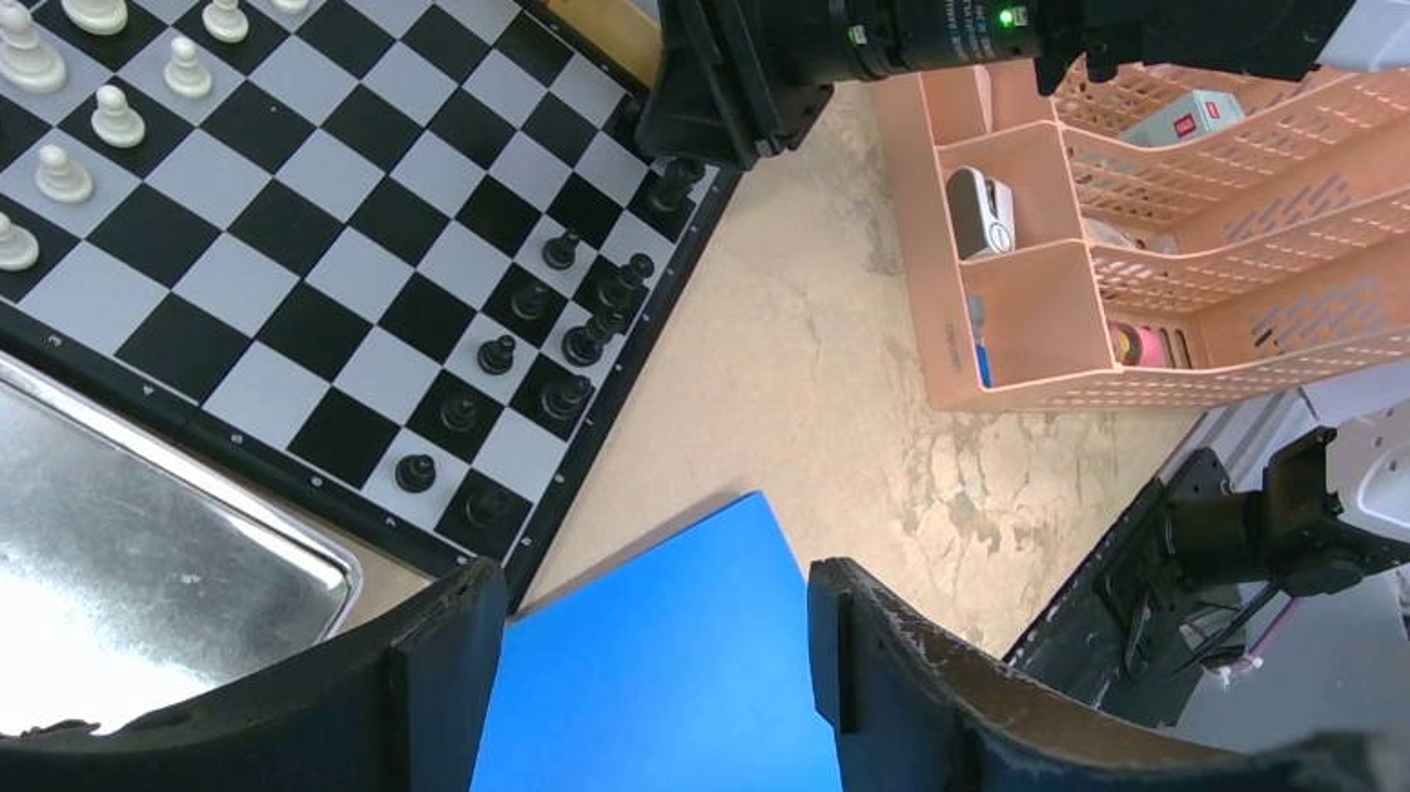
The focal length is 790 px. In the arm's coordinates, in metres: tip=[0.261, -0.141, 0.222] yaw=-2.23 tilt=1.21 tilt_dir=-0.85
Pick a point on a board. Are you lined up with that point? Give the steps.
Board: at (263, 295)
Spot straight below the gripper: (458, 645)
Offset right in the picture ≈ -0.092 m
Offset up in the picture ≈ 0.129 m
Picture right, in the arm's axes = (cos(yaw), sin(yaw)) = (cos(-2.23), sin(-2.23)) = (-0.612, -0.790)
Picture up, in the arm's axes = (-sin(yaw), cos(yaw)) = (0.790, -0.612)
Move = offset right · picture right + offset up · picture up = -0.092 · (-0.612, -0.790) + 0.129 · (0.790, -0.612) = (0.158, -0.006) m
Target = tip + move = (0.261, -0.141) + (0.158, -0.006) = (0.419, -0.147) m
Distance to move = √(0.158² + (-0.006)²) = 0.158 m
Lined up (within 0.02 m)? 0.158 ≥ 0.02, so no
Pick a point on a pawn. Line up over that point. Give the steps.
Pawn: at (119, 122)
Spot straight below the gripper: (458, 645)
Offset right in the picture ≈ -0.149 m
Offset up in the picture ≈ 0.182 m
Picture right, in the arm's axes = (cos(yaw), sin(yaw)) = (cos(-2.23), sin(-2.23)) = (-0.612, -0.790)
Picture up, in the arm's axes = (-sin(yaw), cos(yaw)) = (0.790, -0.612)
Move = offset right · picture right + offset up · picture up = -0.149 · (-0.612, -0.790) + 0.182 · (0.790, -0.612) = (0.235, 0.006) m
Target = tip + move = (0.261, -0.141) + (0.235, 0.006) = (0.496, -0.135) m
Distance to move = √(0.235² + 0.006²) = 0.235 m
Lined up already (within 0.02 m)? 0.235 ≥ 0.02, so no
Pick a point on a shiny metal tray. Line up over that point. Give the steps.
Shiny metal tray: at (124, 581)
Spot straight below the gripper: (458, 645)
Offset right in the picture ≈ -0.117 m
Offset up in the picture ≈ 0.017 m
Picture right, in the arm's axes = (cos(yaw), sin(yaw)) = (cos(-2.23), sin(-2.23)) = (-0.612, -0.790)
Picture up, in the arm's axes = (-sin(yaw), cos(yaw)) = (0.790, -0.612)
Move = offset right · picture right + offset up · picture up = -0.117 · (-0.612, -0.790) + 0.017 · (0.790, -0.612) = (0.085, 0.082) m
Target = tip + move = (0.261, -0.141) + (0.085, 0.082) = (0.346, -0.059) m
Distance to move = √(0.085² + 0.082²) = 0.118 m
Lined up already (within 0.02 m)? 0.118 ≥ 0.02, so no
